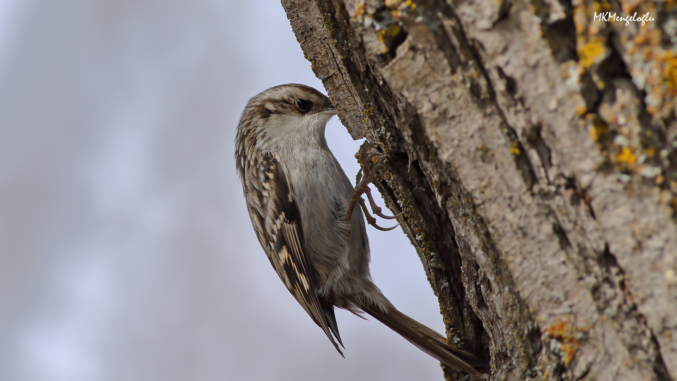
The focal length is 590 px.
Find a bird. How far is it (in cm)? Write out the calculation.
Location: (316, 217)
Edges: (249, 100), (479, 378)
Size in pixels = sqrt((479 - 249)^2 + (378 - 100)^2) = 361 px
True size: about 12.0 cm
Depth = focal length * true size / size in pixels = 590 * 12.0 / 361 = 19.6 cm
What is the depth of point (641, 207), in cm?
9.5
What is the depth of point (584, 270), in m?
0.100
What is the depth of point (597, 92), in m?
0.095
